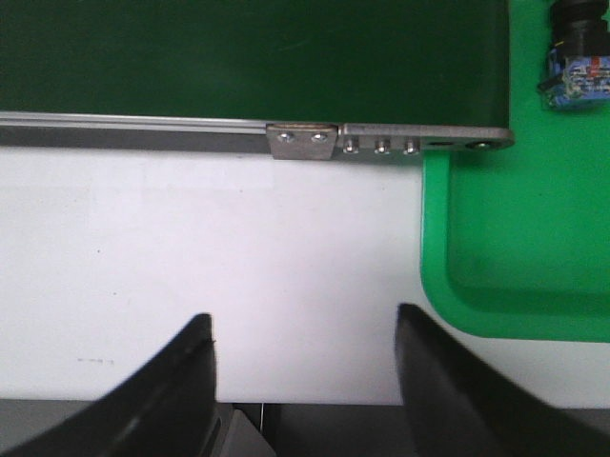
Need depth of the spot at pixel x=481, y=210 from the camera. Round it. Don't use digits.
Answer: twenty-eight centimetres
What's the straight distance from the spot at pixel x=443, y=220 over to the spot at pixel x=256, y=68? Round it. Don't use digits.
Answer: twelve centimetres
From where this photo was taken, how far away is the spot at pixel x=521, y=156? Round it. Don't use digits.
Answer: twenty-eight centimetres
